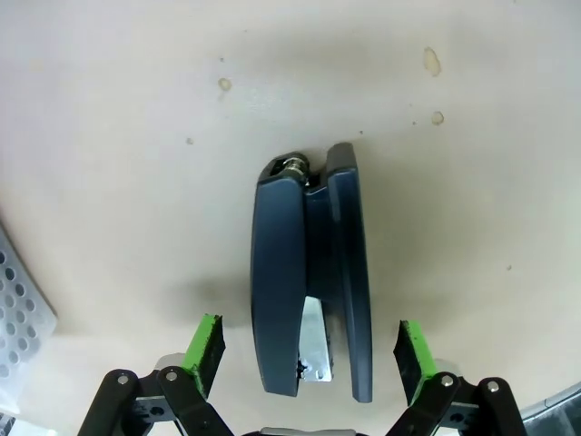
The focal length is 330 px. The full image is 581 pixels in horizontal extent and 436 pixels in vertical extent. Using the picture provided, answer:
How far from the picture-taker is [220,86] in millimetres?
113

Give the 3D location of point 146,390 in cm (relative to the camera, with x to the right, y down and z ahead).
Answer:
(-4.8, 5.4, 9.1)

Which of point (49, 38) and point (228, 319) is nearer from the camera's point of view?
point (49, 38)

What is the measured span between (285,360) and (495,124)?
0.437ft

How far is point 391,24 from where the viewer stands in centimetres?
9.9

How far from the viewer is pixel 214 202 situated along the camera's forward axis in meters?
0.134

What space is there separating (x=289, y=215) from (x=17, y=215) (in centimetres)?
16.3

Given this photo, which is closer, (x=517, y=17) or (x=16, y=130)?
(x=517, y=17)

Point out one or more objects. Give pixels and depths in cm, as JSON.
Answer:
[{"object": "black stapler", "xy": [312, 273], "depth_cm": 11.4}]

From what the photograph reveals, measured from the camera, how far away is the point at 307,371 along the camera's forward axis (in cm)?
14.5

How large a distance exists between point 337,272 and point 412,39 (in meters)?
0.090

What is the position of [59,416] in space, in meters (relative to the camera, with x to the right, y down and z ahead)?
(-0.271, 0.222, 0.267)

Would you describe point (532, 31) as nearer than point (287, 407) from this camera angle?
Yes

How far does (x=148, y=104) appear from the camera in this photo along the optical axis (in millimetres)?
116

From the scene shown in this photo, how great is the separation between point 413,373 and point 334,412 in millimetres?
130

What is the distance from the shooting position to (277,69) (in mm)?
109

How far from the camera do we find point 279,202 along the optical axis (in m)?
0.100

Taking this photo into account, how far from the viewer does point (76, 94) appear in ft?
0.373
